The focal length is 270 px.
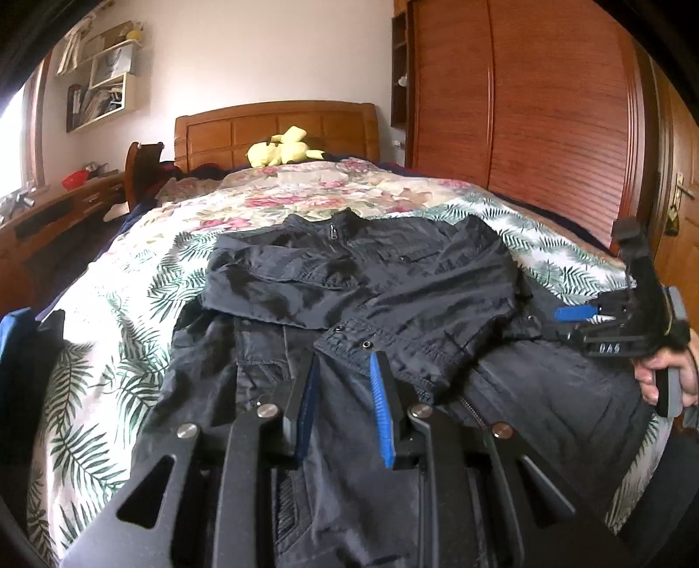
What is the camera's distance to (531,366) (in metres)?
0.213

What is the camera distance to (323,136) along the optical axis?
167.4 cm

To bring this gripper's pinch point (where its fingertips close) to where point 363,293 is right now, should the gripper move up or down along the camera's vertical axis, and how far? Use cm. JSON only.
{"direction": "up", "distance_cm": 3.1}

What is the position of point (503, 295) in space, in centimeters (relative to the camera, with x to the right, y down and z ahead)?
(20.0, 0.6, 30.0)

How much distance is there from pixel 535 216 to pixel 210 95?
203.7cm

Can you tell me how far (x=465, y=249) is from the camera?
0.389 m

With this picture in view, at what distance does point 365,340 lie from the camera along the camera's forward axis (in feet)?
0.874

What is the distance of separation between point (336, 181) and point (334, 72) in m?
1.128

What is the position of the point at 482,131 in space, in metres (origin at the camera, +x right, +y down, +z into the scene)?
(0.646, -0.755, 0.987)

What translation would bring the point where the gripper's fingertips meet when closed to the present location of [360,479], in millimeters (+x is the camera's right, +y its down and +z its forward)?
(8, 80, 3)

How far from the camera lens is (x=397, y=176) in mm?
1256

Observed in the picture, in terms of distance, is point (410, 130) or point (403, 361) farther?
point (410, 130)

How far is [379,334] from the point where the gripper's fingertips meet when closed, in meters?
0.142

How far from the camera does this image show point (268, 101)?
1505 millimetres

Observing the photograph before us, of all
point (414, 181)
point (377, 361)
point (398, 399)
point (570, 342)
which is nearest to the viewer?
point (398, 399)

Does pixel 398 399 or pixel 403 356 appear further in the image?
pixel 403 356

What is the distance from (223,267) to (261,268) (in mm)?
58

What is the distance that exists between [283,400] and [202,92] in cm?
213.0

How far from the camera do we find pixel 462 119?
108.8 centimetres

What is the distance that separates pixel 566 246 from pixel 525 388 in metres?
0.515

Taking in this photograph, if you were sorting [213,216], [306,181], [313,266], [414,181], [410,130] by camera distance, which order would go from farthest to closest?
[410,130], [306,181], [414,181], [213,216], [313,266]

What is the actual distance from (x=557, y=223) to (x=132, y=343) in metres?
0.997

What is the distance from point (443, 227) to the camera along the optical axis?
1.864 ft

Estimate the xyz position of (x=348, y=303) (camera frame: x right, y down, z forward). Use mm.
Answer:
(2, 15, 328)

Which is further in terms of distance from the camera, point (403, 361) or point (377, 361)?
point (403, 361)

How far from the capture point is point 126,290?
36.2 cm

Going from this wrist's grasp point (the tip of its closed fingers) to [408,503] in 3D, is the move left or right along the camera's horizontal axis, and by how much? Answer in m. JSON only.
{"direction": "right", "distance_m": 0.036}
